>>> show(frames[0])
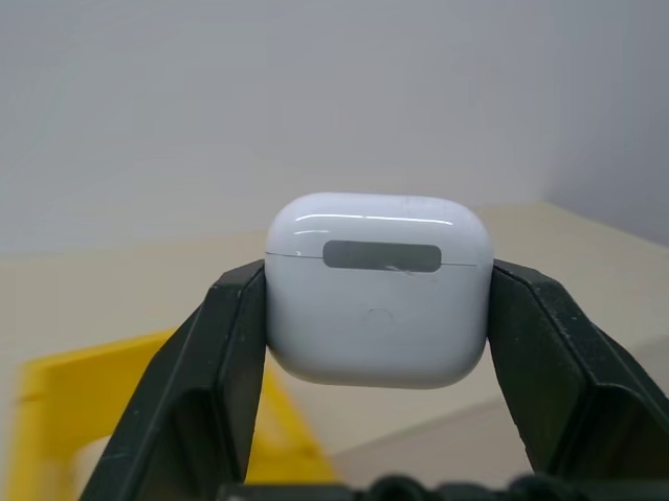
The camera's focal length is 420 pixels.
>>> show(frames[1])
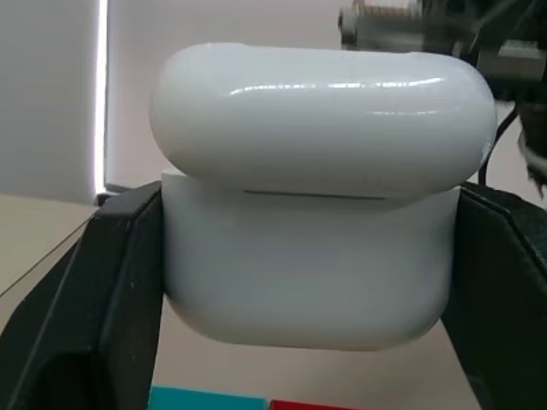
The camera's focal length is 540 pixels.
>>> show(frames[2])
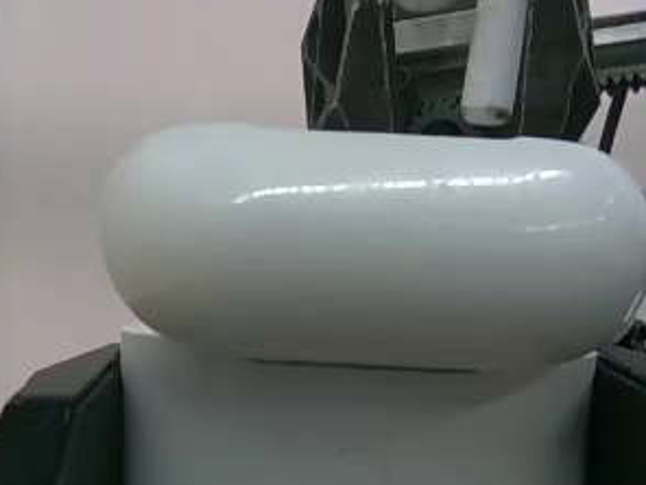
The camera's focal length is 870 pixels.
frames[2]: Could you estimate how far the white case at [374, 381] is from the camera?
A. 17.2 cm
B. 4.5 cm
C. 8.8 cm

C

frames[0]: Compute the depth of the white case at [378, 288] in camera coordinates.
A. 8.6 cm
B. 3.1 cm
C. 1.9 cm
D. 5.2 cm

A

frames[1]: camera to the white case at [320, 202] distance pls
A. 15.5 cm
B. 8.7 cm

B

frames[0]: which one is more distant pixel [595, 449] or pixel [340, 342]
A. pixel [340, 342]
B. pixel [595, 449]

A

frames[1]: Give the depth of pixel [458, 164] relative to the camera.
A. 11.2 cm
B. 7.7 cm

B

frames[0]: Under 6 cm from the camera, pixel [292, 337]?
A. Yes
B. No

B

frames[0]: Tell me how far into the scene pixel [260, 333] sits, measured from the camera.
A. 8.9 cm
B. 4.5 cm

A

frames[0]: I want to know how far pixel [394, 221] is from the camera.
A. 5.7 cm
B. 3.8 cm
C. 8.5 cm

C

